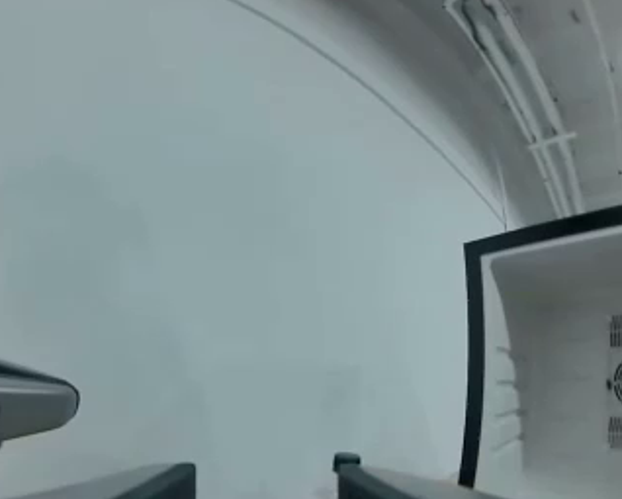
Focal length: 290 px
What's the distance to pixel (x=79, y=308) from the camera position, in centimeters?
38.0 centimeters from the camera.
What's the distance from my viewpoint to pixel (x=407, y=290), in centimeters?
The camera is 98.5 centimeters from pixel (x=407, y=290).
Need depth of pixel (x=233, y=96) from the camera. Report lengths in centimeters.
72.6 centimeters.
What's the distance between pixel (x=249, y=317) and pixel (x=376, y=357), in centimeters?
Best guess: 41.9 centimeters.
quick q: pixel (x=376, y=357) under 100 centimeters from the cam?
Yep
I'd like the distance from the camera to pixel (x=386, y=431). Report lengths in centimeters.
It's roughly 75.8 centimeters from the lens.
